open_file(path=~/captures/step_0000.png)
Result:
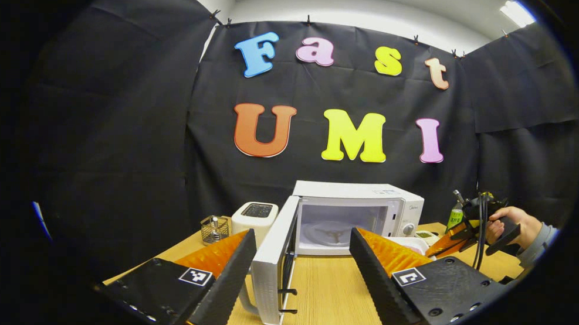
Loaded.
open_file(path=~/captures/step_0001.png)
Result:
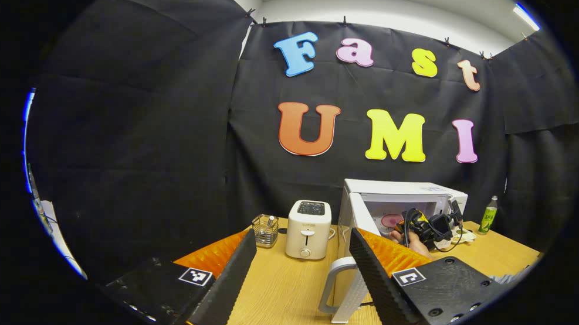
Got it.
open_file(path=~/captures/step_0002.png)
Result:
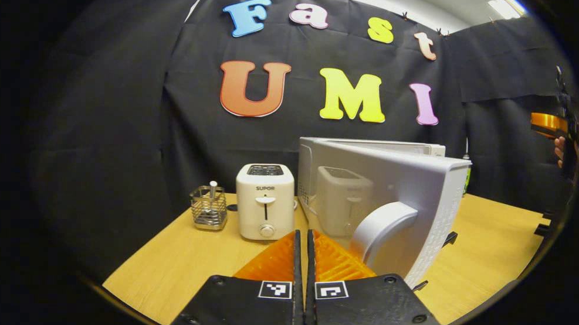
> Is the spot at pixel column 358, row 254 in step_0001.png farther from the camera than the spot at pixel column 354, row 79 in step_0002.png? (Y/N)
N.
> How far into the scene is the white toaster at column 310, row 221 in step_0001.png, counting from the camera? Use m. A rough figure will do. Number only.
0.47
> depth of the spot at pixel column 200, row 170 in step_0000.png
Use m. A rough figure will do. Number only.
0.89
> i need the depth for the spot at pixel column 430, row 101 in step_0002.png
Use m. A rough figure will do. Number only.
0.80
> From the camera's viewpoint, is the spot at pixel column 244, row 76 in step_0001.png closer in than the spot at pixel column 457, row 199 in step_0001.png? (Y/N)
N.
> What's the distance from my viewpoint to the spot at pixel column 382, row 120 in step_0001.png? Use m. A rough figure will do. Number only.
0.83
